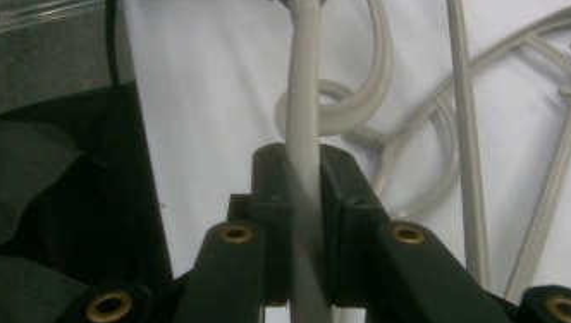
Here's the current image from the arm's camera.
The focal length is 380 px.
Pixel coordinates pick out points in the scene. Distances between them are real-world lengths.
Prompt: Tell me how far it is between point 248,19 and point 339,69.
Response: about 93 millimeters

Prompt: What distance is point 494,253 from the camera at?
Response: about 242 millimeters

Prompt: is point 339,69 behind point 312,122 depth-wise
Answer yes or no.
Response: yes

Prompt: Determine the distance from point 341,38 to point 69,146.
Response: about 254 millimeters

